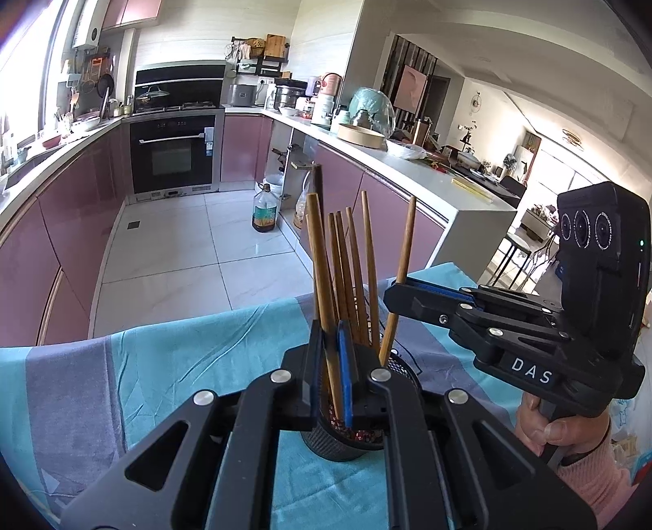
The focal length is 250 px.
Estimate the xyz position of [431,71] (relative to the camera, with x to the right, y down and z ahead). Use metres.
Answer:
(1.636, -3.060, 2.858)

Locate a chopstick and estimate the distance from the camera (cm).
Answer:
[320,261], 12.2 cm

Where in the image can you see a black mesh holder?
[326,438]

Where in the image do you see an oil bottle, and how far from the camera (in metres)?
(265, 208), 1.744 metres

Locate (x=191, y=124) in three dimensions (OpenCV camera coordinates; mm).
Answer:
(-1150, -1169, 1641)

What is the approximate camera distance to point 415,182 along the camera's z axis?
81.1 cm

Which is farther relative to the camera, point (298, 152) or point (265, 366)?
point (298, 152)

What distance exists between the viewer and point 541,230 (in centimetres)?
322.5

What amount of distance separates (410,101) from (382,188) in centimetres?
318.2

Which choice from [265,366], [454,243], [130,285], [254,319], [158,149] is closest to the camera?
[265,366]

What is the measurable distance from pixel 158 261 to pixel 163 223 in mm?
463

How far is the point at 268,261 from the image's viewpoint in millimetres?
1551

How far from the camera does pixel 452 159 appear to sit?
6.645 feet

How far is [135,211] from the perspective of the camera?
64.67 inches

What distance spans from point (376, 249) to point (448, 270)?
1.341 feet

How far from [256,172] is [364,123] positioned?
1358mm

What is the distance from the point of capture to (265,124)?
189.4 centimetres

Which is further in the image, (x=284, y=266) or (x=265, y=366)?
(x=284, y=266)

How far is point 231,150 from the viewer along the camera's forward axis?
1999 mm

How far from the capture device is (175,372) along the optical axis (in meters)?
0.255
